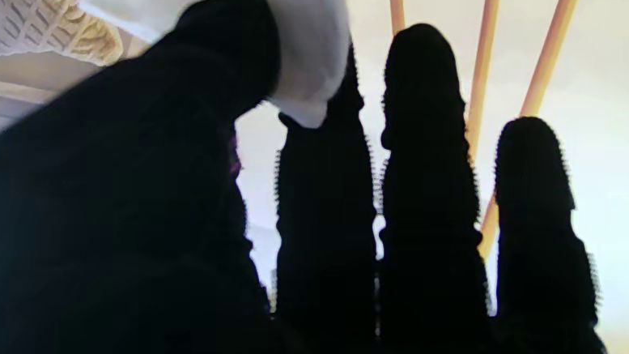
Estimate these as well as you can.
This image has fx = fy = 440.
1. Depth estimate for point (414,53), please.
119 mm, roughly.
2. Depth estimate for point (604,102), please.
302 mm, roughly.
3. Depth estimate for point (606,124), please.
305 mm, roughly.
